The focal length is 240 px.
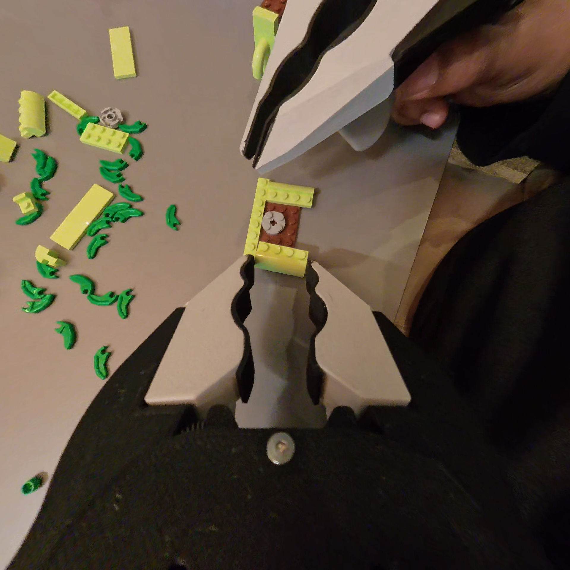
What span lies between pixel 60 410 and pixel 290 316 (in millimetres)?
149

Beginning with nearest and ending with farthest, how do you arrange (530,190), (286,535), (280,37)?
(286,535) → (280,37) → (530,190)

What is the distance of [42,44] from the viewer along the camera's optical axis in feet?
0.642

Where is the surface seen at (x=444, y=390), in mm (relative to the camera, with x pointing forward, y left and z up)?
(66, -44, -29)

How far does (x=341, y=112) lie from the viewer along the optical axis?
0.097 meters

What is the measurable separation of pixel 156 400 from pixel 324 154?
18.6 cm

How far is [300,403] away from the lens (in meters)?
0.147

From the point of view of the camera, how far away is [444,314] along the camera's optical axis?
148 millimetres

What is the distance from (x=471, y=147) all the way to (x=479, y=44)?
110 mm

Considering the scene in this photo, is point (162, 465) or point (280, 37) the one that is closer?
point (162, 465)

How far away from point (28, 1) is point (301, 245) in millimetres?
317

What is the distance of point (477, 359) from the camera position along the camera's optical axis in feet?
0.403

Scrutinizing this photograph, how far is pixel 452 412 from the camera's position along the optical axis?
6.1 cm

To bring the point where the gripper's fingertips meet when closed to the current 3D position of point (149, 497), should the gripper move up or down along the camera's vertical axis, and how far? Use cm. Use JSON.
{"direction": "down", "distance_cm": 5.3}

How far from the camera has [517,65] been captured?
114mm

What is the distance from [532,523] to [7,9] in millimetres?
470

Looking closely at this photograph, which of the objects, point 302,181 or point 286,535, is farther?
point 302,181

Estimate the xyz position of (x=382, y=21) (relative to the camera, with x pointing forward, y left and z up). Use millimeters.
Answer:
(85, -35, 93)

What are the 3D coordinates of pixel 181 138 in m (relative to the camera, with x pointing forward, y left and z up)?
(0.182, 0.078, 0.112)

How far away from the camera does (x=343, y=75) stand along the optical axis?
90mm

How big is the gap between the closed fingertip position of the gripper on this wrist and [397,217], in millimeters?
90

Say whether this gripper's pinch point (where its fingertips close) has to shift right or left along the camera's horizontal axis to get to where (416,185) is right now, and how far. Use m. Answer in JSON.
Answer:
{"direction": "right", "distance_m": 0.097}

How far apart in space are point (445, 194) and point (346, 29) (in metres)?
0.148

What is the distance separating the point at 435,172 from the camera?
0.179 metres

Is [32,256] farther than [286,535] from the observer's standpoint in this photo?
Yes

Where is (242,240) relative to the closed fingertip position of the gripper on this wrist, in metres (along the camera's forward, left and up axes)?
(0.014, 0.030, 0.017)

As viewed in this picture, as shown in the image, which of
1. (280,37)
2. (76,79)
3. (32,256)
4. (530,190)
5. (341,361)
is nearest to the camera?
(341,361)
